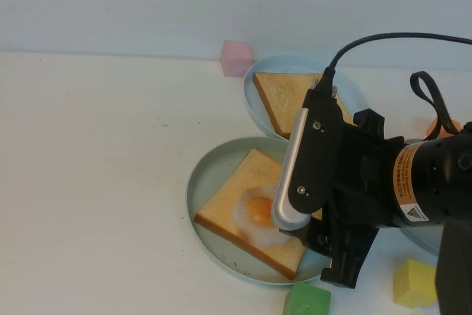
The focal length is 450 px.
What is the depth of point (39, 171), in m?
0.456
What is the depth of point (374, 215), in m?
0.312
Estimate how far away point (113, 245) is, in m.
0.426
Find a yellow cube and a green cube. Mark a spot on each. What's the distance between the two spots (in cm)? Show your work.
Yellow cube: at (414, 282), depth ≈ 45.5 cm
Green cube: at (306, 300), depth ≈ 40.8 cm
Offset in the image plane ≈ 11.0 cm
Depth offset = 45.5 − 40.8 = 4.7 cm
Straight-line distance = √(offset in the image plane² + depth offset²) = √(11.0² + 4.7²) = 12.0 cm
